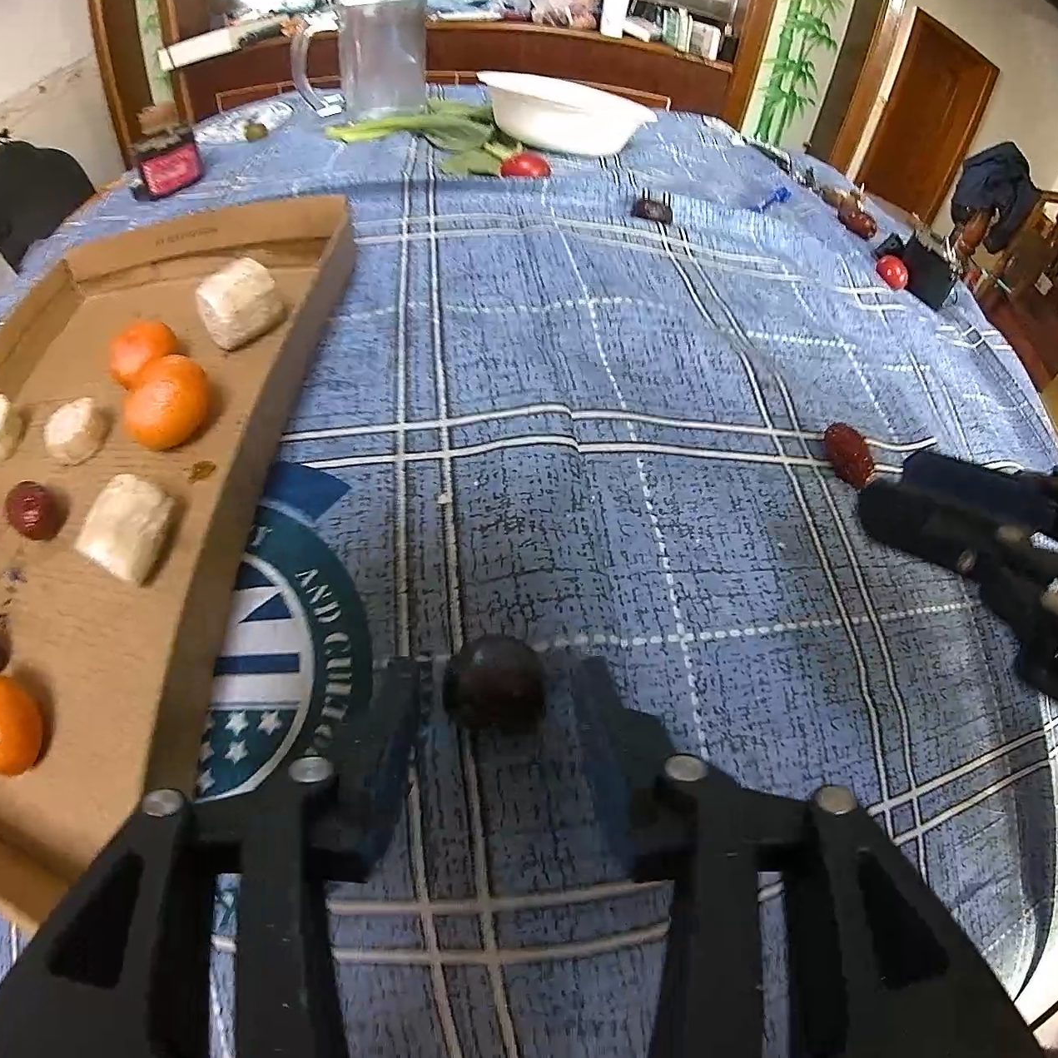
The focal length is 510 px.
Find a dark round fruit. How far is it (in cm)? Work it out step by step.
Position in the image: (494, 684)
Edge pixels: (444, 679), (544, 687)
Apparent size = sqrt((544 - 444)^2 + (687 - 679)^2) = 100 px
Actual size ≈ 2.5 cm
Distance = focal length * actual size / apparent size = 510 * 2.5 / 100 = 12.8 cm
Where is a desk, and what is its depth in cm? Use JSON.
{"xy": [668, 351], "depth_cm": 21.2}
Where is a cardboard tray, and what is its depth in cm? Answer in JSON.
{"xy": [327, 251], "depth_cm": 17.9}
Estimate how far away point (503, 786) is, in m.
0.122
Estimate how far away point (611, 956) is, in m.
0.097
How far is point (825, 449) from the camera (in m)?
0.192
